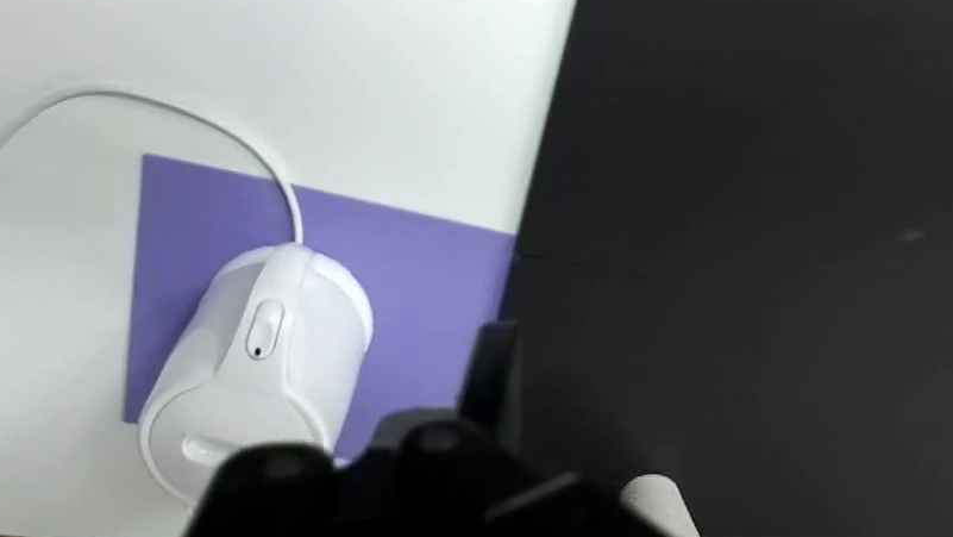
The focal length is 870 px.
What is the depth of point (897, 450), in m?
0.851
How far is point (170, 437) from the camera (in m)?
0.556
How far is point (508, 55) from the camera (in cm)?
65.3
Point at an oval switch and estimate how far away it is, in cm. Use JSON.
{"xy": [263, 329], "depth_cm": 54.3}
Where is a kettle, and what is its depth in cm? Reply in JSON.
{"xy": [234, 413], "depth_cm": 54.8}
